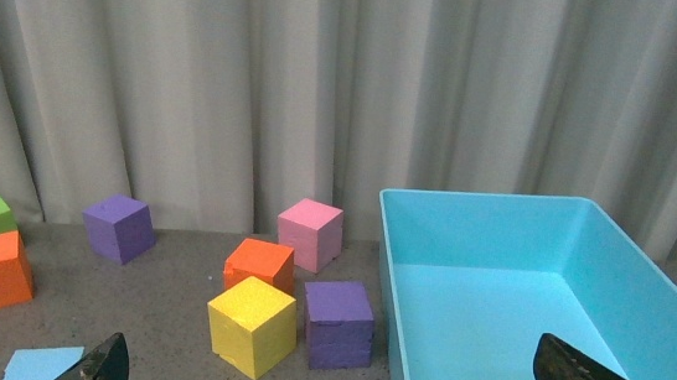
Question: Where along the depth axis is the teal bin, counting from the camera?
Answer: about 60.7 centimetres

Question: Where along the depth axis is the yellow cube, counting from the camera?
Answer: about 44.1 centimetres

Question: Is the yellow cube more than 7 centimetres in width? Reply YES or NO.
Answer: YES

